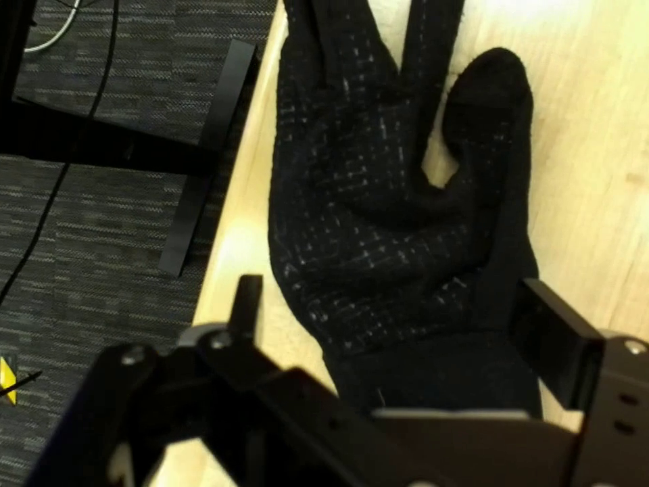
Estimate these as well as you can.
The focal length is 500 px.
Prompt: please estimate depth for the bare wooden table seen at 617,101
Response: 201 mm

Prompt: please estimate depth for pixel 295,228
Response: 193 mm

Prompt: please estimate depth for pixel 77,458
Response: 78 mm

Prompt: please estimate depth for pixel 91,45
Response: 1226 mm

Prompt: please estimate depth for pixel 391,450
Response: 75 mm

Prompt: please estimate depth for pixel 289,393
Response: 90 mm

